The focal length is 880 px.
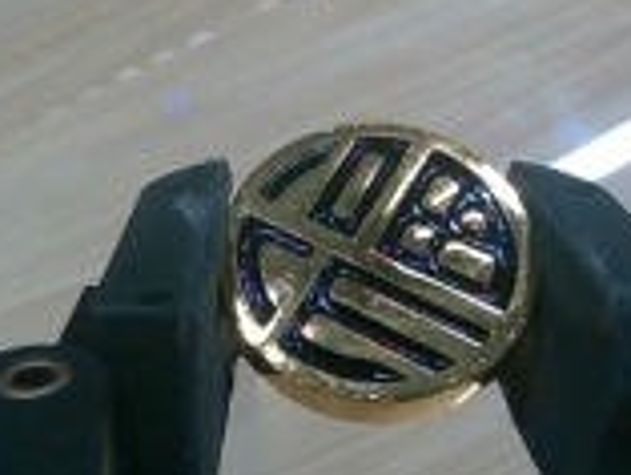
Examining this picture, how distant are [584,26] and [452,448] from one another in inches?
5.98

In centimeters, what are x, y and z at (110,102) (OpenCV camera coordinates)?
(-6.2, -4.0, 25.8)

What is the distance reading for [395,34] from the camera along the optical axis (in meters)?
0.28

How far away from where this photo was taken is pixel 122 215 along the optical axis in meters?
0.23

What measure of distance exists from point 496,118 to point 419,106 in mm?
23

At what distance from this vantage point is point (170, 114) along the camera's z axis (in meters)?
0.26

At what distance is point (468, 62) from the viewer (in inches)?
10.70

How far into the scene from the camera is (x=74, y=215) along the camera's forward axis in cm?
23.5

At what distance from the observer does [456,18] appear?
283mm

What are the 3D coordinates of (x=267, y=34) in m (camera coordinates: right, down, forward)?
(-0.016, -0.065, 0.276)

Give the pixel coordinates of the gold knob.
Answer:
[379,271]

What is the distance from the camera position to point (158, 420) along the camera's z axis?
0.07 m

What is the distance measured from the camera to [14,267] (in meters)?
0.23

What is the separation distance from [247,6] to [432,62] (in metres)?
0.06

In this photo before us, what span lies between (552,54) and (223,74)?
0.340 ft
